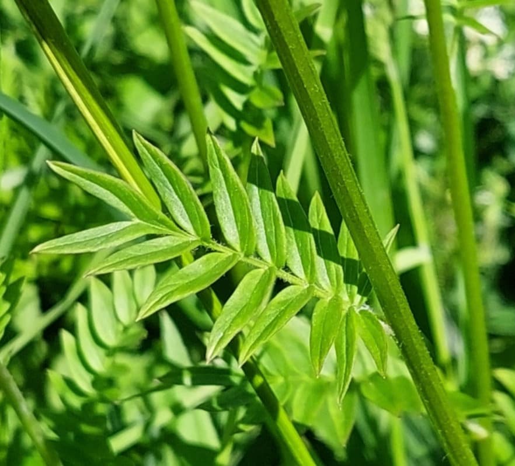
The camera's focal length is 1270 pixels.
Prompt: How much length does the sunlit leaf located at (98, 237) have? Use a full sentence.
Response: At full length, the sunlit leaf located at (98, 237) measures close to 3.0 cm.

